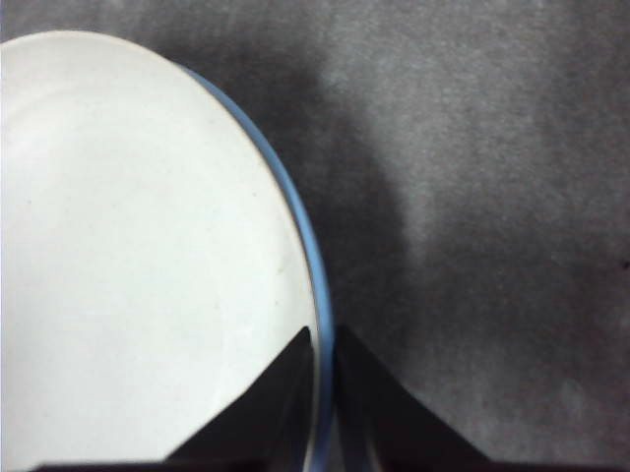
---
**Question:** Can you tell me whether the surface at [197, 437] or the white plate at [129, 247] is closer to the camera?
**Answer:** surface at [197, 437]

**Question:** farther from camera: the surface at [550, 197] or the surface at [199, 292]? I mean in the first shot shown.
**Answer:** surface at [199, 292]

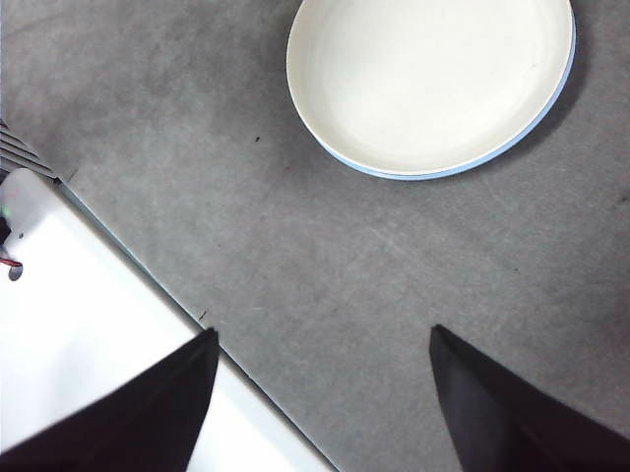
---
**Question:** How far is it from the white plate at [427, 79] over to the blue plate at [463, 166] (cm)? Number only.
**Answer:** 8.2

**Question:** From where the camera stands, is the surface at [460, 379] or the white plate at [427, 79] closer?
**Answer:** surface at [460, 379]

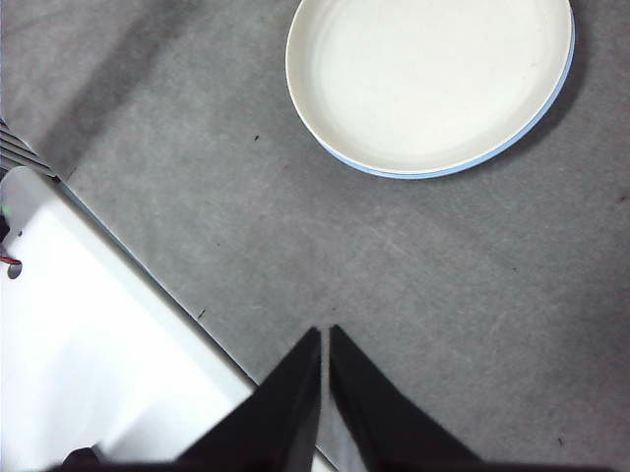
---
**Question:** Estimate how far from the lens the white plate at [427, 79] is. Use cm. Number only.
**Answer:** 34.0

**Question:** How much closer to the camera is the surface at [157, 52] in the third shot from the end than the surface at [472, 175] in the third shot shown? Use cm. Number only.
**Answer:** 12.4

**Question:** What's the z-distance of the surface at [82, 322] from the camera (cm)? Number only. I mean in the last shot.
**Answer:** 39.6

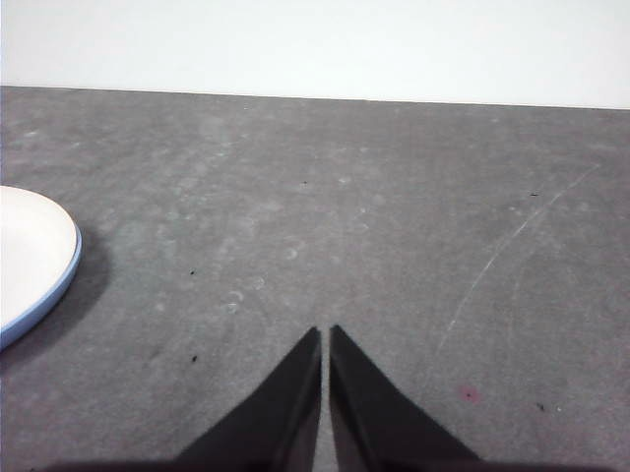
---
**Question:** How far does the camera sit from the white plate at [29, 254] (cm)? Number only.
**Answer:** 33.1

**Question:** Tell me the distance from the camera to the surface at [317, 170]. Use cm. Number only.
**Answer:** 48.3

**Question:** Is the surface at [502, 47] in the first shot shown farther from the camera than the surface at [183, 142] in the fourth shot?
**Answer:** No

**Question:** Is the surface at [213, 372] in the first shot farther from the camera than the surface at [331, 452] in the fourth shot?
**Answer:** No

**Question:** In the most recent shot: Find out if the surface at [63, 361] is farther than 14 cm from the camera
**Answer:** Yes

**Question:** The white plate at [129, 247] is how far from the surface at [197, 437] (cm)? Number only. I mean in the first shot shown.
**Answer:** 10.4

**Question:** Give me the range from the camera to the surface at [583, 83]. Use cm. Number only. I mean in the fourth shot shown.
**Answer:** 63.9

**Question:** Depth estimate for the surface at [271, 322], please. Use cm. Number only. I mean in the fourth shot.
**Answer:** 28.9

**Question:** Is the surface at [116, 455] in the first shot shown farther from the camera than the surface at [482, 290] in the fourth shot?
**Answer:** No

